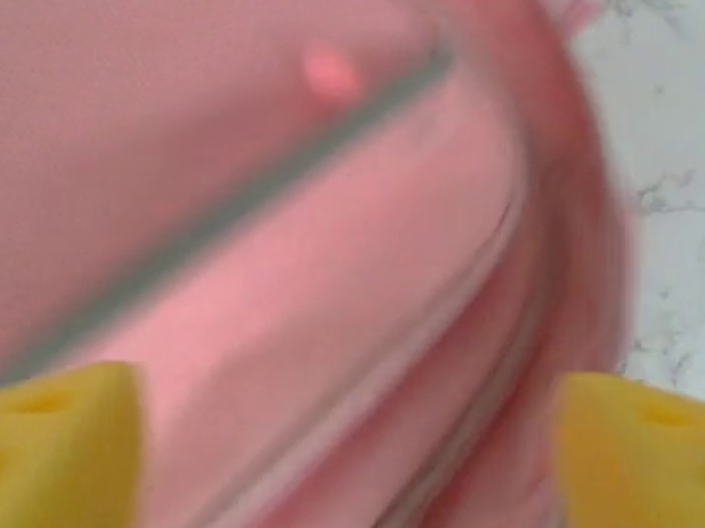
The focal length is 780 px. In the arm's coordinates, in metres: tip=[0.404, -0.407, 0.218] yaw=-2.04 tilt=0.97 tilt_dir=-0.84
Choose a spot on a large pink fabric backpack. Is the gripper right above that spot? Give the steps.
Large pink fabric backpack: at (110, 133)
Where the gripper would land: (138, 435)
Error right in the image: about -0.016 m
Error up in the image: about 0.078 m
Image right, in the arm's axes = (cos(yaw), sin(yaw)) = (cos(-2.04), sin(-2.04)) = (-0.452, -0.892)
Image up, in the arm's axes = (-sin(yaw), cos(yaw)) = (0.892, -0.452)
Move = error right * image right + error up * image up = -0.016 * (-0.452, -0.892) + 0.078 * (0.892, -0.452) = (0.077, -0.021) m
Goal = tip + move = (0.404, -0.407) + (0.077, -0.021) = (0.481, -0.428) m
Distance to move = sqrt(0.077^2 + (-0.021)^2) = 0.080 m
Lined up (within 0.02 m)? 0.080 >= 0.02, so no
